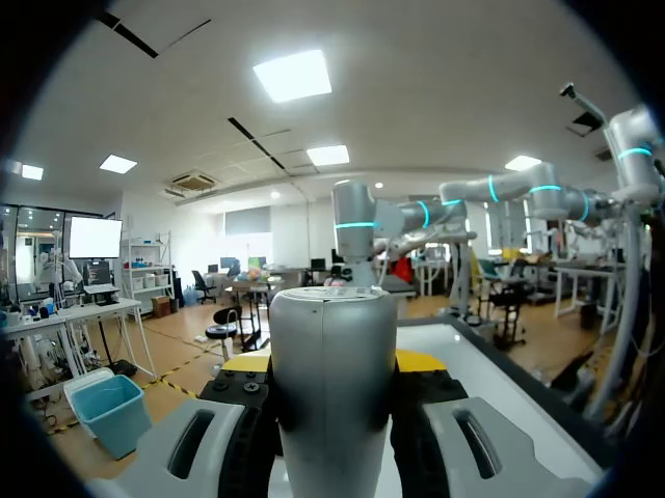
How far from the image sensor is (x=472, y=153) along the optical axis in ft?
9.526

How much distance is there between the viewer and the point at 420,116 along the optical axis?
213.5 cm

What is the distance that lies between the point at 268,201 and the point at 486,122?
465.6 centimetres

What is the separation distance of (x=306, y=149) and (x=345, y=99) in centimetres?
128.6

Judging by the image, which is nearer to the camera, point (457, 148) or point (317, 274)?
point (457, 148)

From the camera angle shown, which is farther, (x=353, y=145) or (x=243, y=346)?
(x=353, y=145)

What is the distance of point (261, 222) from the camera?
507.1 cm

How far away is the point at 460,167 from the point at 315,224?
11.076 ft

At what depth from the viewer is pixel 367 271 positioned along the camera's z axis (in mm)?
541

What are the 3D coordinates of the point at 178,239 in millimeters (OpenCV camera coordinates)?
(-3816, -421, 4258)

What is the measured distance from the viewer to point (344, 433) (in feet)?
0.216

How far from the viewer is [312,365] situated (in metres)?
0.069

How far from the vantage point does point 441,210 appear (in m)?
0.727

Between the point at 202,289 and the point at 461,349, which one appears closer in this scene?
the point at 461,349

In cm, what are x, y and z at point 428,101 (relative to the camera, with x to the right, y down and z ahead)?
(98.8, -169.7, 180.4)

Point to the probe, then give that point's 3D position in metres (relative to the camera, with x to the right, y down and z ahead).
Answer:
(334,406), at (-0.001, 0.055, 0.067)

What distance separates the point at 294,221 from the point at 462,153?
3.810 meters

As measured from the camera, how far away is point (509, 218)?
364.5cm
